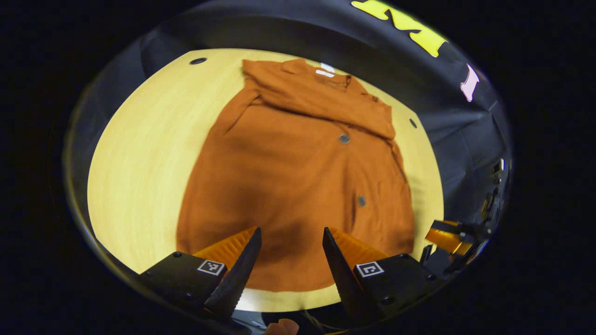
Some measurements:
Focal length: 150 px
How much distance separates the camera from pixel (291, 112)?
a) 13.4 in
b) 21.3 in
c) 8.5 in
c
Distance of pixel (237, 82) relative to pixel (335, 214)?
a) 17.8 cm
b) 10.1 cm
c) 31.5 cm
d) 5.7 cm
c
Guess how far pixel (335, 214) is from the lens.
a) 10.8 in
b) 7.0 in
b
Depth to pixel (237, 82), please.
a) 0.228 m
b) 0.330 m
a
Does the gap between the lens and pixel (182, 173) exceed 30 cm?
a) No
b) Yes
a
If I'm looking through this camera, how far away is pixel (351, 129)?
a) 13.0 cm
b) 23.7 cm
b
